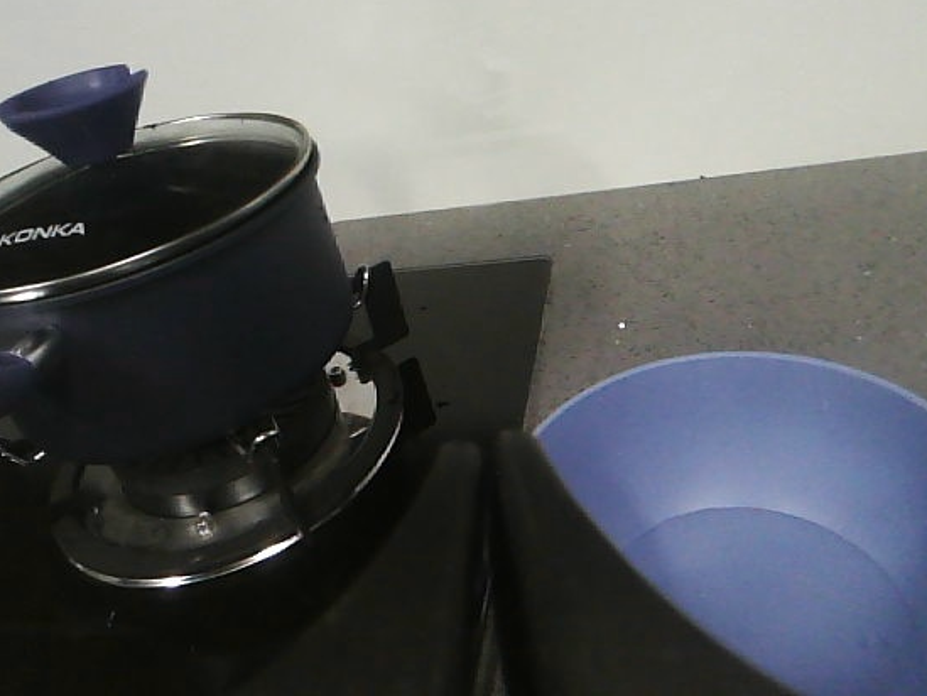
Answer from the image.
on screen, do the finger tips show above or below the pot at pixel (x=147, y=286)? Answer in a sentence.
The finger tips appear below the pot at pixel (x=147, y=286) in the photo.
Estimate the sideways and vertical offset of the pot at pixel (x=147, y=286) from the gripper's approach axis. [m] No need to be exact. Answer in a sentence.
The in-plane displacement from the gripper axis to the pot at pixel (x=147, y=286) amounts to 0.12m to the left and 0.04m down.
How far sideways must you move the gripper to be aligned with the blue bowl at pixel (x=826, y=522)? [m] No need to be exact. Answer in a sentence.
The lateral offset of the blue bowl at pixel (x=826, y=522) from the gripper fingertips is 0.12m to the right.
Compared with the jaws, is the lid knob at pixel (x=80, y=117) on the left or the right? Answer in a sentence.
Horizontally, the lid knob at pixel (x=80, y=117) is offset from the gripper to the left.
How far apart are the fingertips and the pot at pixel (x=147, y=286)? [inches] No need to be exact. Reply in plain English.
Straight-line range from the fingertips to the pot at pixel (x=147, y=286): 9in.
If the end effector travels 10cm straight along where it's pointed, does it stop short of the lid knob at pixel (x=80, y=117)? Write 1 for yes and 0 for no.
1
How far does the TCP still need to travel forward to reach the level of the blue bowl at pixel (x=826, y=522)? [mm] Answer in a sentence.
The fingertips would come level with the blue bowl at pixel (x=826, y=522) after a forward move of 151mm.
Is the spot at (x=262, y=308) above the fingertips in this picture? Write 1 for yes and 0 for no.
1.
